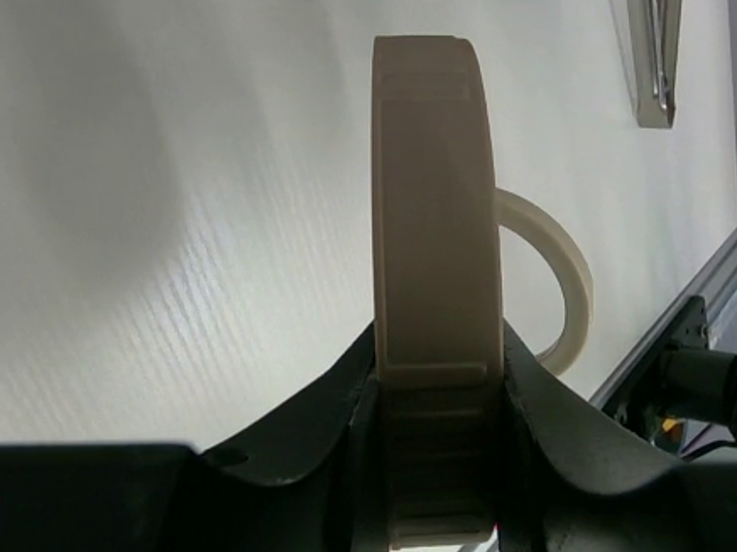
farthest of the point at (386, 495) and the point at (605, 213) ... The point at (605, 213).
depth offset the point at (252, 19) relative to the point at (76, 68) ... 4 cm.
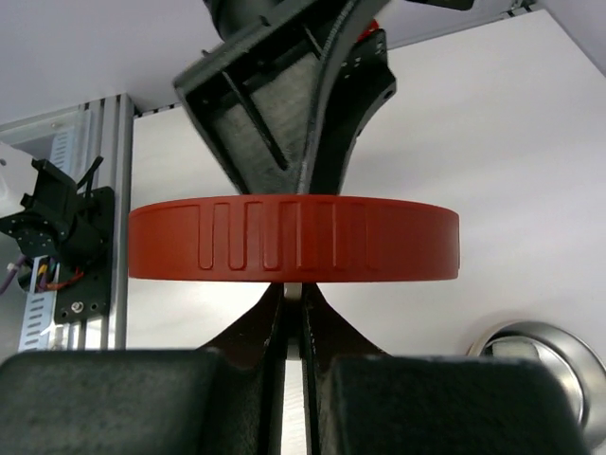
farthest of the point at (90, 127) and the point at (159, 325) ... The point at (90, 127).
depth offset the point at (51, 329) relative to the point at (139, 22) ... -9 cm.
